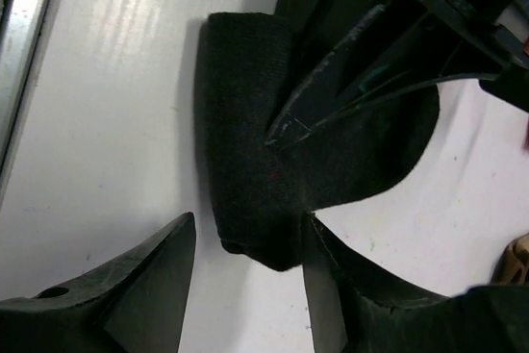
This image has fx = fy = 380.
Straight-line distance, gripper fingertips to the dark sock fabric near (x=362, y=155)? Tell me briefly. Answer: Something like 0.094 meters.
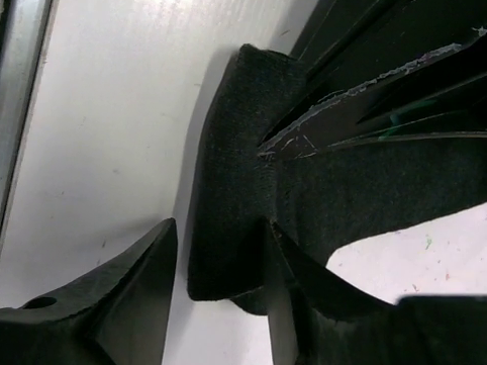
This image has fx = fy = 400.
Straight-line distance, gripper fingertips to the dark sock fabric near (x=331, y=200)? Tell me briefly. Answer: Something like 0.064 meters.
